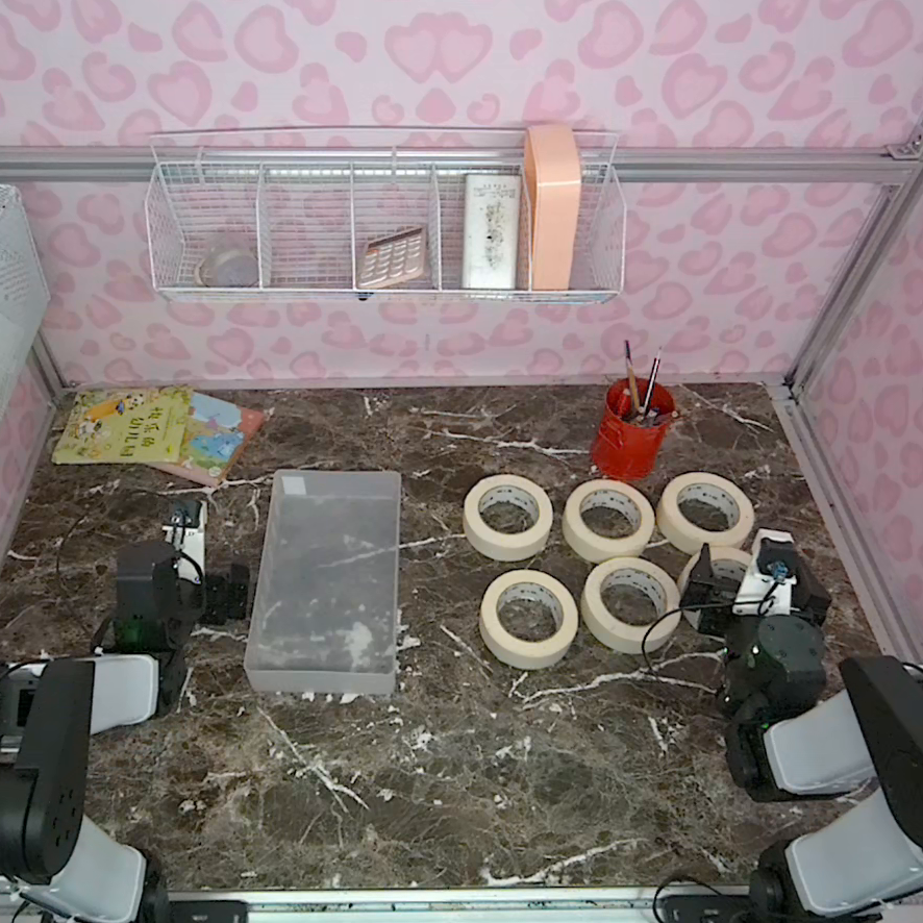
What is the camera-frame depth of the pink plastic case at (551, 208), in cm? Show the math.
Real span ≈ 18.3 cm
Edges: (551, 124), (551, 291)
Span in pixels = 291 - 124 = 167 px
Focal length ≈ 780 px
Depth = focal length · real span / span in pixels = 780 · 18.3 / 167 = 85.5 cm
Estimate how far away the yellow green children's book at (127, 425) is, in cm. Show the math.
Real span ≈ 19.9 cm
Edges: (63, 425), (191, 425)
Span in pixels = 191 - 63 = 128 px
Depth = focal length · real span / span in pixels = 780 · 19.9 / 128 = 121.3 cm
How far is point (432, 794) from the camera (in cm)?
84.3
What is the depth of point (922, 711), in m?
0.496
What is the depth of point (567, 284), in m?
0.944
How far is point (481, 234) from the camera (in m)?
0.946
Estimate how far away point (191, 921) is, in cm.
76.5
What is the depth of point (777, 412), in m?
1.203
